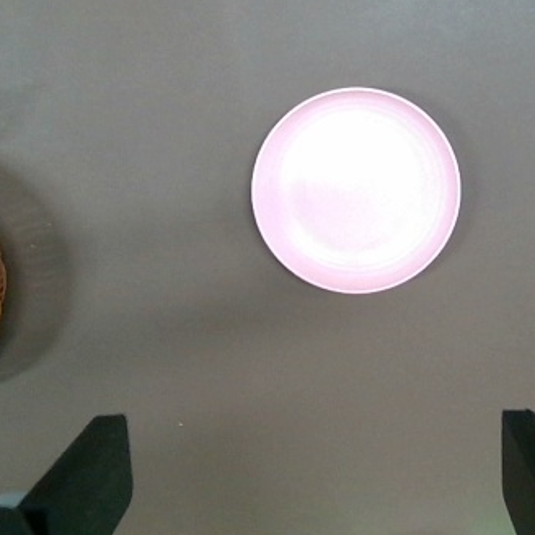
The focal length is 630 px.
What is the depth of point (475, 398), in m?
0.658
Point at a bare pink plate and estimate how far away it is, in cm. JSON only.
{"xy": [356, 173], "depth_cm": 61.1}
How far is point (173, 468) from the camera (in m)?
0.667
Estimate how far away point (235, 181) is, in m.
0.615
